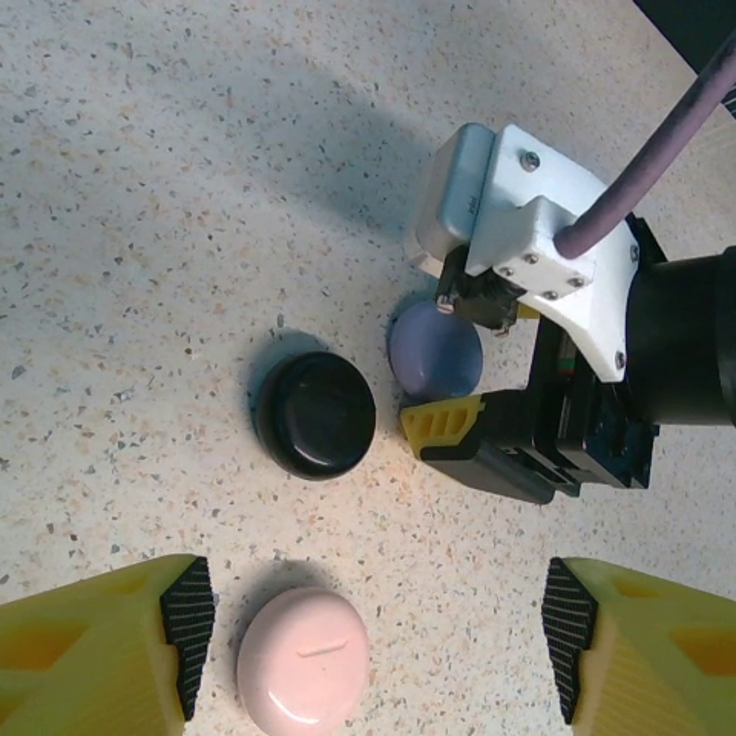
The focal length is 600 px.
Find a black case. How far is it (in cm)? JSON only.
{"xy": [316, 416], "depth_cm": 21.9}
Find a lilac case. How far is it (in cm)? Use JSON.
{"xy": [434, 345], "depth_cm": 27.0}
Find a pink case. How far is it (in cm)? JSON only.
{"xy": [304, 664], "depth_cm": 19.8}
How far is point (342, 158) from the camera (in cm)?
27.6
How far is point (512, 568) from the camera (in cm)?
30.1
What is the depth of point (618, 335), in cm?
18.8
